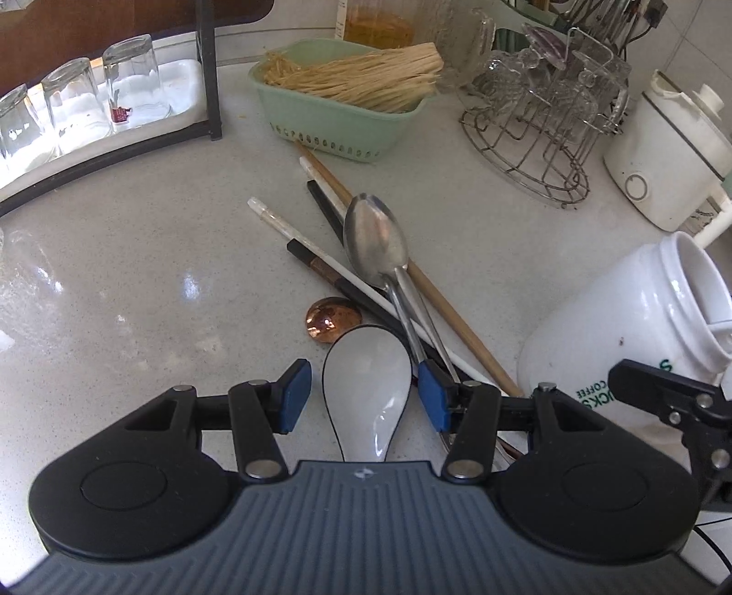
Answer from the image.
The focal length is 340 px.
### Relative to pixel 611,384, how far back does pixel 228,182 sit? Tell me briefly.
4.6 inches, approximately.

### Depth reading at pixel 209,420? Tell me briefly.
Depth: 3.4 inches.

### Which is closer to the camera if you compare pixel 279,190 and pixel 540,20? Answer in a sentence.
Pixel 279,190 is closer to the camera.

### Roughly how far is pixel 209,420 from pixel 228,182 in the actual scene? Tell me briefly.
Just about 7.8 inches.

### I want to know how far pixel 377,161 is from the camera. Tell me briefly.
10.8 inches or so.

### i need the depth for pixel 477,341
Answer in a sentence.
The depth is 7.9 inches.

